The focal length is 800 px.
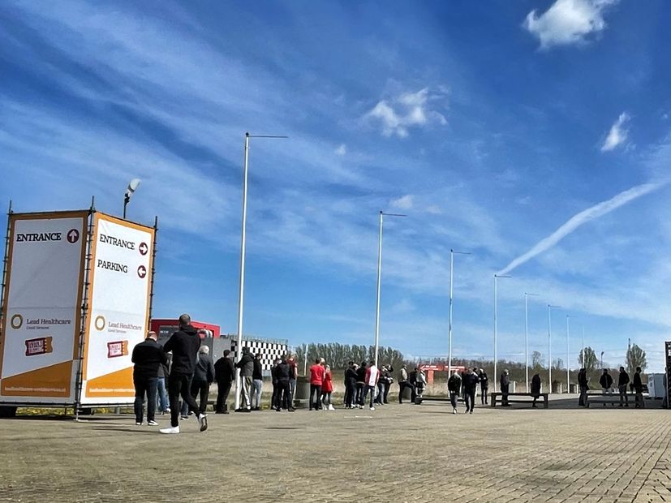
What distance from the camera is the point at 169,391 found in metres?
13.5

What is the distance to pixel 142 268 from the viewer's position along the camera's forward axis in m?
18.5

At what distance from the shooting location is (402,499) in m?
7.21

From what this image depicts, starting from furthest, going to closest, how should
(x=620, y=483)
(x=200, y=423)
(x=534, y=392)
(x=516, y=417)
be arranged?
(x=534, y=392) > (x=516, y=417) > (x=200, y=423) > (x=620, y=483)

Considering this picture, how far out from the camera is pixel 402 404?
3682cm

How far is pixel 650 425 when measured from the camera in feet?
68.7

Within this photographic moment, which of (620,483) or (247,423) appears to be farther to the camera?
(247,423)

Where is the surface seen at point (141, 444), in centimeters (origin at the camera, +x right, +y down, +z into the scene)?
(-277, 277, 1157)

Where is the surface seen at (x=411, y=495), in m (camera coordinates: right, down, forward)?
(0.71, 2.28, 7.45)

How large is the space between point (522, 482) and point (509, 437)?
6848 millimetres

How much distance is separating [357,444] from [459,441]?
2246mm

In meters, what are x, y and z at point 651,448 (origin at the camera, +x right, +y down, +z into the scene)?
(5.42, 3.37, 13.54)

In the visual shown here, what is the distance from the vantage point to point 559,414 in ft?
86.9

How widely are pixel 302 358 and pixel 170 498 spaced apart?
216ft

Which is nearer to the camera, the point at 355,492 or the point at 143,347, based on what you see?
the point at 355,492

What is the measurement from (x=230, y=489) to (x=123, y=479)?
118 cm

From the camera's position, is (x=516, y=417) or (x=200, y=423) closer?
(x=200, y=423)

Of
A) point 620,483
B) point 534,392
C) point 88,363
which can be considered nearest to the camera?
point 620,483

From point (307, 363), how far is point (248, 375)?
4160 centimetres

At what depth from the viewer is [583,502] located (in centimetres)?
734

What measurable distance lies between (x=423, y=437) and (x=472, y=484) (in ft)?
21.5

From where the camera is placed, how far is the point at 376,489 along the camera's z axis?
25.5 feet

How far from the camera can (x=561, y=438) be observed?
15356mm
